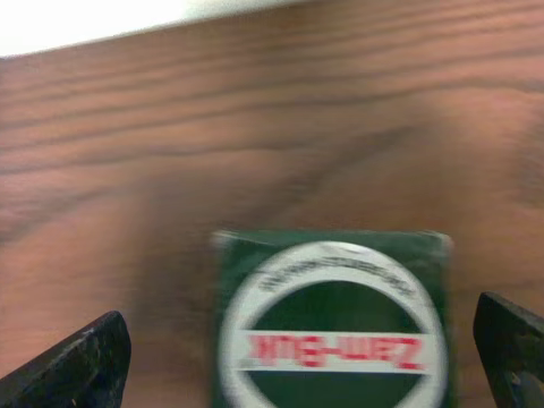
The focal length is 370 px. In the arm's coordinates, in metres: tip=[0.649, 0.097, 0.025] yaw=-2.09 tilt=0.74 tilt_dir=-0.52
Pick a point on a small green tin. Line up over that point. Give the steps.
Small green tin: at (331, 324)
Spot straight below the gripper: (290, 337)
Offset right in the image: about 0.010 m
Offset up in the image: about 0.002 m
Image right, in the arm's axes = (cos(yaw), sin(yaw)) = (cos(-2.09), sin(-2.09)) = (-0.496, -0.868)
Image up, in the arm's axes = (-sin(yaw), cos(yaw)) = (0.868, -0.496)
Move = offset right * image right + offset up * image up = 0.010 * (-0.496, -0.868) + 0.002 * (0.868, -0.496) = (-0.003, -0.010) m
New position = tip + move = (0.649, 0.097) + (-0.003, -0.010) = (0.646, 0.087) m
Distance to move = sqrt((-0.003)^2 + (-0.010)^2) = 0.010 m
Already lined up (within 0.02 m)? 0.010 < 0.02, so yes
